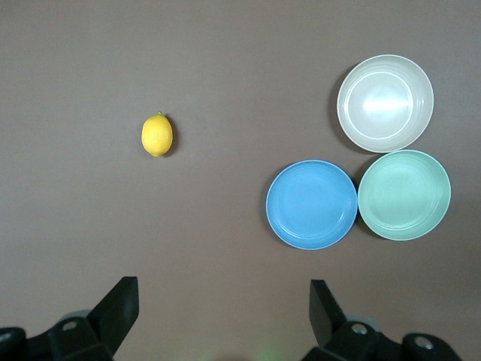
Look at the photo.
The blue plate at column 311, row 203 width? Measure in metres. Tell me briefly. About 0.197 m across.
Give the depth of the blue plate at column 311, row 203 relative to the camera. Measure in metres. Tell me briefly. Depth: 0.647 m.
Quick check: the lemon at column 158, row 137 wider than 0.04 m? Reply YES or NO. YES
